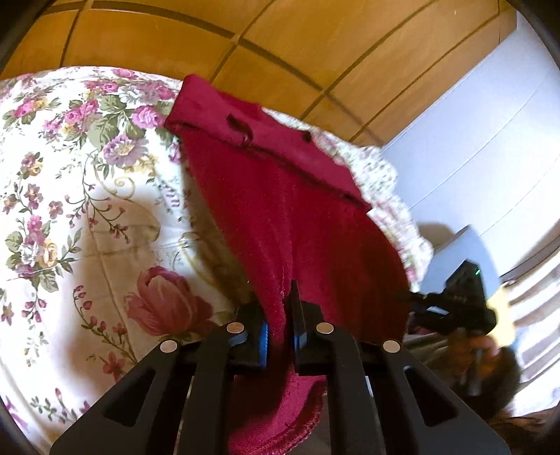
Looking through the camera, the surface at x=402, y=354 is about 0.063 meters away.
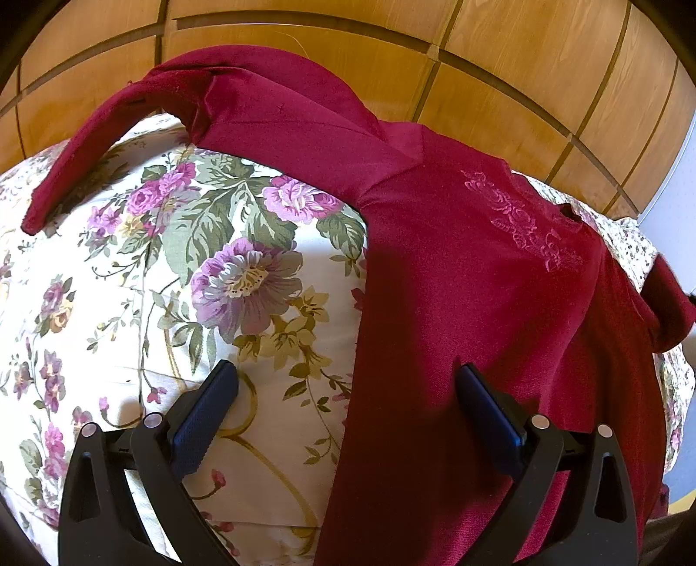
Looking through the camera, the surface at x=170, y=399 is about 0.080 meters away.
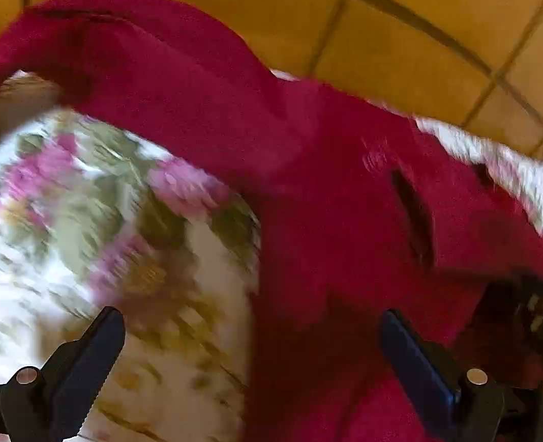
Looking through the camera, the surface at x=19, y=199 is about 0.146 meters away.
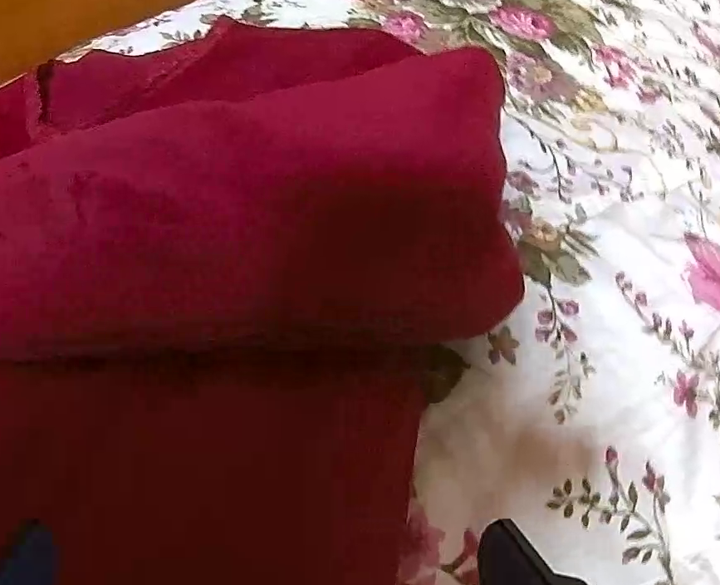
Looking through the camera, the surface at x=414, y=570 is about 0.142 meters away.
